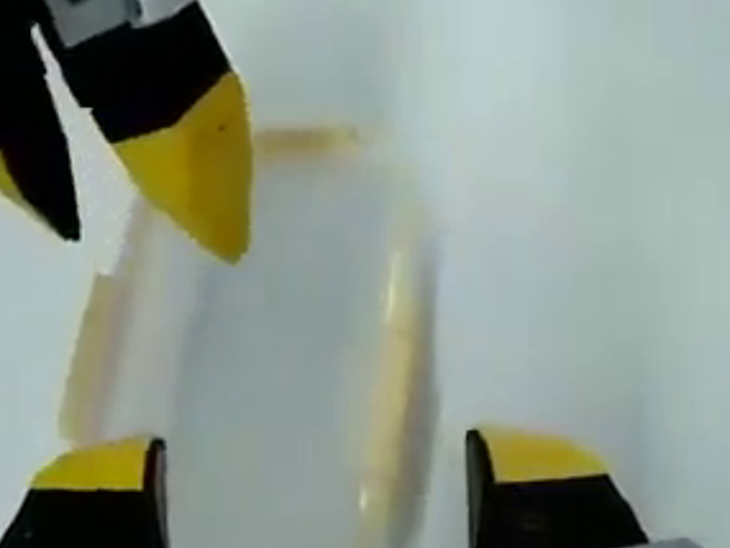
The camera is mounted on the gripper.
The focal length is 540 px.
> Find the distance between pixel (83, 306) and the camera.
Approx. 26.6 centimeters.
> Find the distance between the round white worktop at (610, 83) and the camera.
Approx. 24.1 centimeters.
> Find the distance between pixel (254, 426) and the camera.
Approx. 22.4 centimeters.
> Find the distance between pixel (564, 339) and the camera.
Approx. 20.8 centimeters.
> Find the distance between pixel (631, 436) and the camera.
Approx. 18.8 centimeters.
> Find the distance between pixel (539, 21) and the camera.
Approx. 26.4 centimeters.
